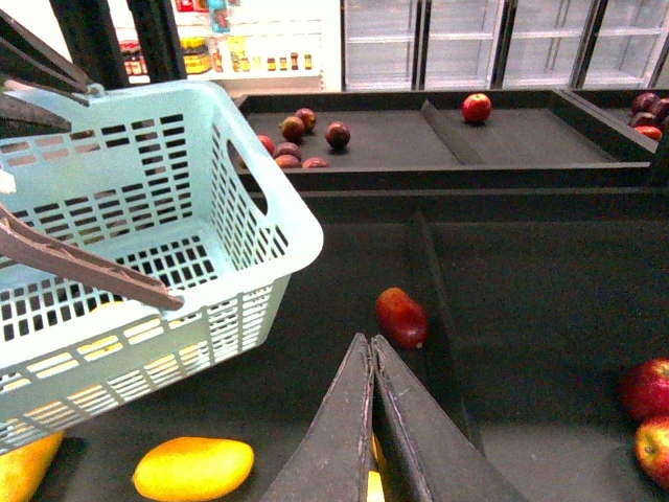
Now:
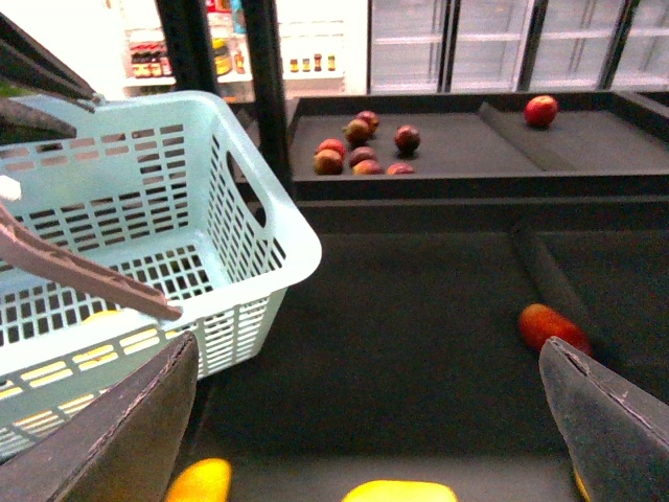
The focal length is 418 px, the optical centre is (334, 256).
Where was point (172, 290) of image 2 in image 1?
[178, 280]
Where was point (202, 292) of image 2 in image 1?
[207, 281]
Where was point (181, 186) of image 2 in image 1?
[183, 176]
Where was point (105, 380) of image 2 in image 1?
[111, 370]
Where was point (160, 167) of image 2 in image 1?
[162, 158]
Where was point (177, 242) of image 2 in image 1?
[181, 232]
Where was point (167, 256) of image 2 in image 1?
[172, 247]
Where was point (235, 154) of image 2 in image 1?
[236, 142]
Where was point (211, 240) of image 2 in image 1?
[215, 229]
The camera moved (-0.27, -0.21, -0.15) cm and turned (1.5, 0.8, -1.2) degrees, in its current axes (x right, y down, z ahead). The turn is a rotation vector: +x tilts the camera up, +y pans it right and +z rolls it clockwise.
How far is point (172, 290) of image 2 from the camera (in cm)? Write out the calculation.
In image 1: (178, 280)
Lens distortion: small
Without the rotation = (178, 280) rotated by (-1.5, -0.8, 1.2) degrees = (170, 288)
Shift in x = 170 − 172 = -2 px, too small to triangulate
Depth by eye ≈ 51.5 cm
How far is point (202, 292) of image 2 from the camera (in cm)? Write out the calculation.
In image 1: (207, 281)
Lens distortion: small
Without the rotation = (207, 281) rotated by (-1.5, -0.8, 1.2) degrees = (200, 289)
Shift in y = 289 − 292 = -3 px, too small to triangulate
Depth by eye ≈ 50.8 cm
